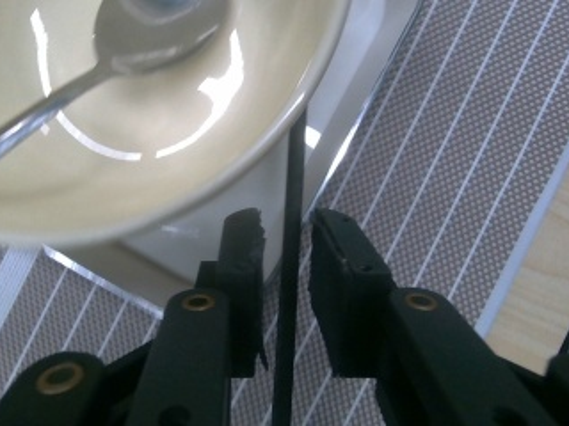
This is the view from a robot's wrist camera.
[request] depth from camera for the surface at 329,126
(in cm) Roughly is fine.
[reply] Approx. 14 cm
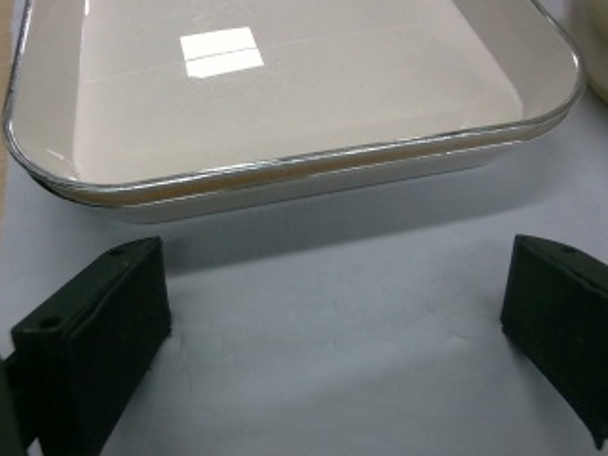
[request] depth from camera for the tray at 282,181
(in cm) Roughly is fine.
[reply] Approx. 9 cm
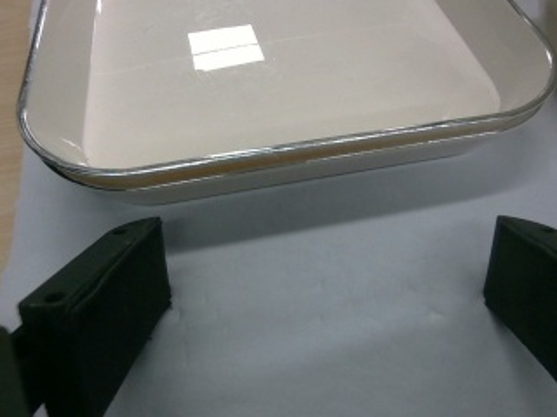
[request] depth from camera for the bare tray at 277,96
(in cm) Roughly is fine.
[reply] Approx. 13 cm
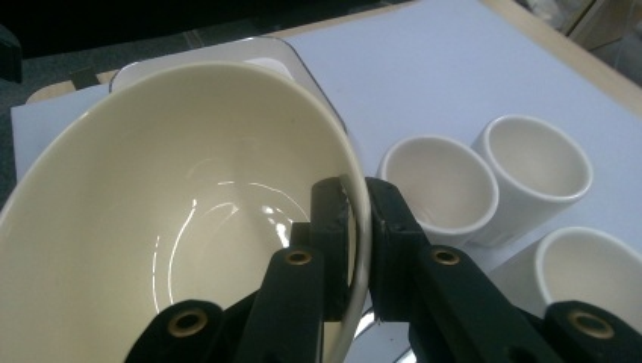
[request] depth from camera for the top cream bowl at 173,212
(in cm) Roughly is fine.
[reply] Approx. 13 cm
